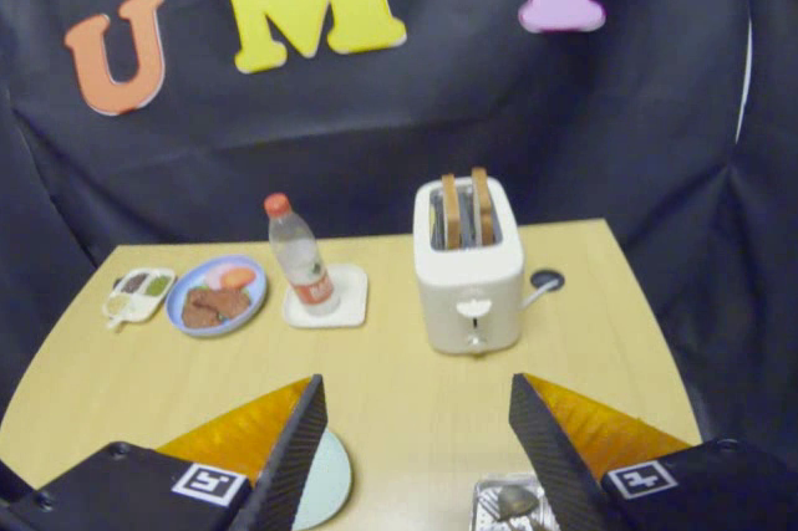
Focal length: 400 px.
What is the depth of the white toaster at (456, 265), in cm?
43.3
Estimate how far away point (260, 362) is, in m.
0.51
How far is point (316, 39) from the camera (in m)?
0.67
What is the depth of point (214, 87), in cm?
71.5
